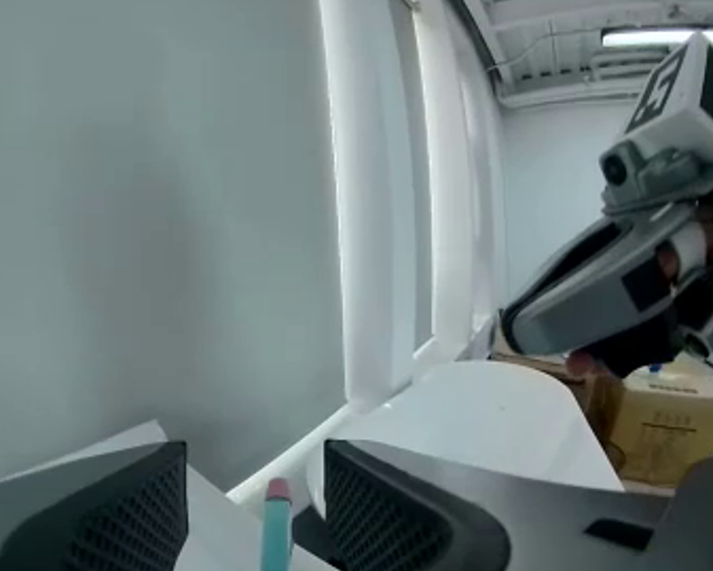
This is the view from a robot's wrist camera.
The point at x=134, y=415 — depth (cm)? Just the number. 50.9
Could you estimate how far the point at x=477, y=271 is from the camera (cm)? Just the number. 255.0
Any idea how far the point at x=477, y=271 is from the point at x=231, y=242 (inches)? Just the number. 87.2
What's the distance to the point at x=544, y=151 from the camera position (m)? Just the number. 3.340
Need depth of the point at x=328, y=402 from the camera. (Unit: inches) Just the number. 44.2
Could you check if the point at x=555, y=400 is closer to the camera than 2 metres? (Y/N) Y
